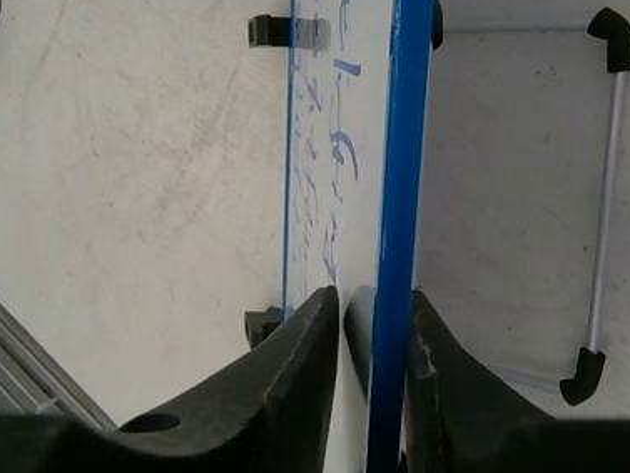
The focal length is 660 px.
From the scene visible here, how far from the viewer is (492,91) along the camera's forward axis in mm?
270

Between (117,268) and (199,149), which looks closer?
(199,149)

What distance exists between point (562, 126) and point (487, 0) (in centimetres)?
6.1

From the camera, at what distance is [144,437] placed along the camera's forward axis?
0.068 metres

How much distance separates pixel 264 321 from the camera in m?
0.350

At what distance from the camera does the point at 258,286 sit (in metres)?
0.363

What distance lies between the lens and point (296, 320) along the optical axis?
0.123m

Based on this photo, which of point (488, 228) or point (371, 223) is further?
point (488, 228)

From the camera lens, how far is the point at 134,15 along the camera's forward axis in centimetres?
37.4

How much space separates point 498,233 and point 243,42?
0.529 feet

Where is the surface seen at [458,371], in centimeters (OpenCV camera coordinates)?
(2.1, 1.9, 9.3)

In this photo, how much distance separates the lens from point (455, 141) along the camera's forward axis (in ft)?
0.931

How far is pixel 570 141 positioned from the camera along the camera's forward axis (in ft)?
0.841

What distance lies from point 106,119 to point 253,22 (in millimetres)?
136

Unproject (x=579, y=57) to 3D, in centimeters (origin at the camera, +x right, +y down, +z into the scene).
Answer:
(10.5, -7.1, 24.8)

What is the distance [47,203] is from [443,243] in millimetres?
277

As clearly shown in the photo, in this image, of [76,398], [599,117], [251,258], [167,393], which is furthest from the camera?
[76,398]

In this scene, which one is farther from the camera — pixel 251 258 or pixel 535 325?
pixel 251 258

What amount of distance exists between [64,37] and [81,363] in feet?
0.694

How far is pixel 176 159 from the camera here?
0.378m

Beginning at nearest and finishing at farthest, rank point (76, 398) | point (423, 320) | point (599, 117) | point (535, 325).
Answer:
point (423, 320), point (599, 117), point (535, 325), point (76, 398)

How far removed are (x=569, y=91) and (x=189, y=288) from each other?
240 mm

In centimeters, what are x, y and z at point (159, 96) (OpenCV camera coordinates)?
(-8.5, -7.8, 37.6)
